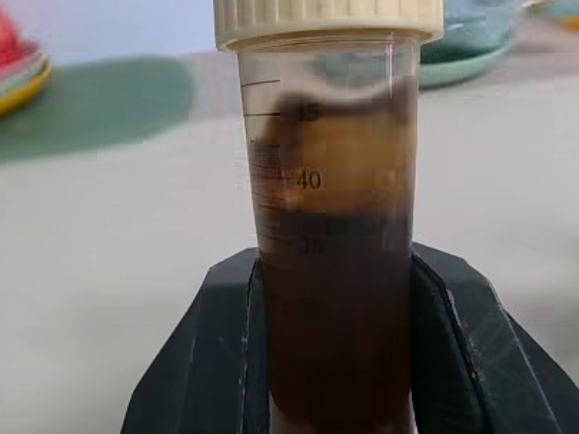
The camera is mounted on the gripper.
the spot at pixel <295, 169> → the spot at pixel <411, 124> length (cm): 1.8
closer one (the spot at pixel <17, 77>, the spot at pixel <461, 321>): spot at pixel <461, 321>
depth at the spot at pixel <306, 29> (cm): 7.1
the spot at pixel <476, 9> z-depth (cm): 49.3
camera depth of the spot at pixel <295, 169> (cm): 7.8
